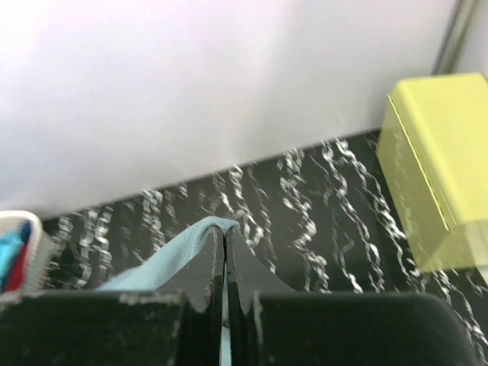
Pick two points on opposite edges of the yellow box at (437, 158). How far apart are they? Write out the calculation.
Actual size ≈ 32.5 cm
Edge pixels: (437, 76), (437, 268)
Size in the image = 268 - 76 = 192 px
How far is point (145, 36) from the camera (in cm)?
50.4
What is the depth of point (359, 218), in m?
0.667
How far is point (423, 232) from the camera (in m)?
0.535
